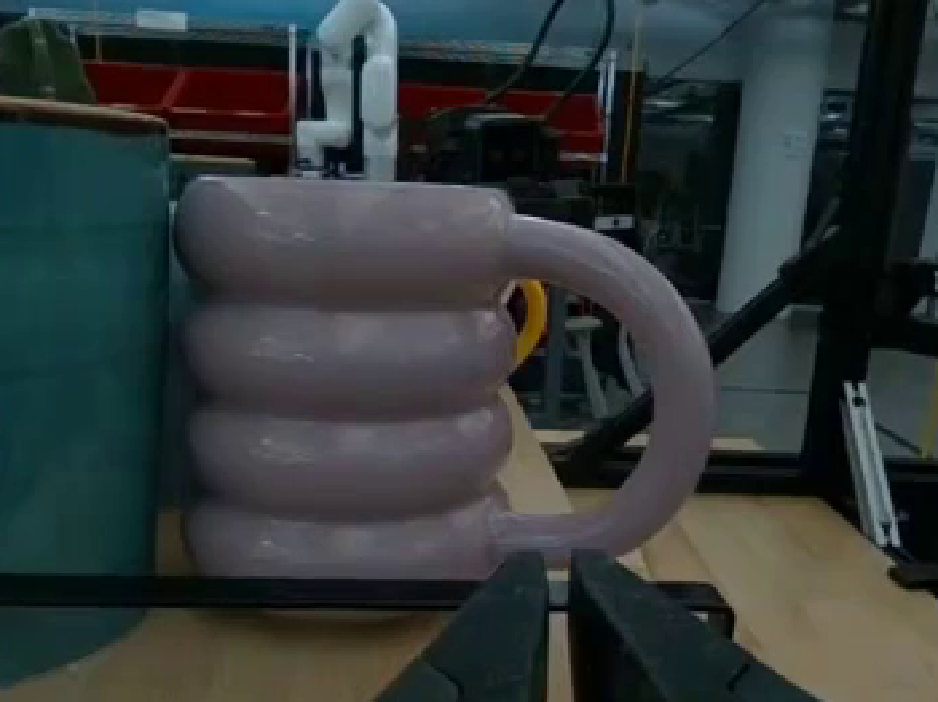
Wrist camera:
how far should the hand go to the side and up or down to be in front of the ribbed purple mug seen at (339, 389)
4.4 cm to the left, 0.2 cm up.
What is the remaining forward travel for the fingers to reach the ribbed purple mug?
8.7 cm.
